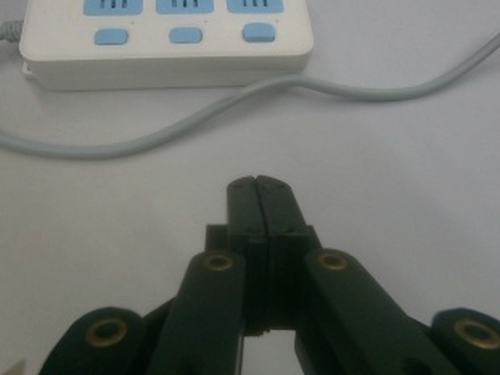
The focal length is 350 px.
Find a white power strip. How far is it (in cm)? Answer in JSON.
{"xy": [110, 39], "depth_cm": 19.6}
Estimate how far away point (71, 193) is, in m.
0.192
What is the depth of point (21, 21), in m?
0.208
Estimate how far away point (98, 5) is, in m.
0.204
